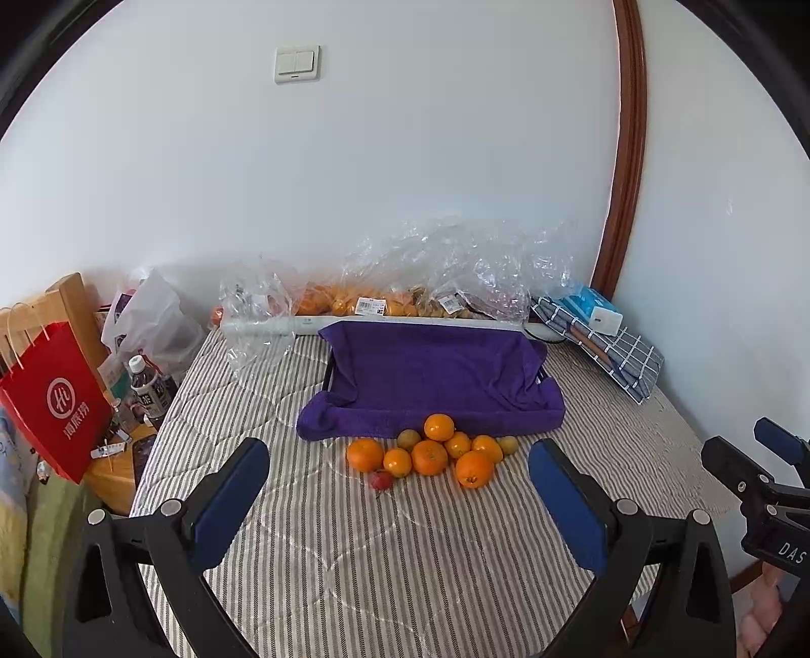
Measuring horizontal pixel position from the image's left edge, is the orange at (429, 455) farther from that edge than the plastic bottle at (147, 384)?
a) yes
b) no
a) yes

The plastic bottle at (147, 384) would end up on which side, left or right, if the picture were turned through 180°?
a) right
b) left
a) right

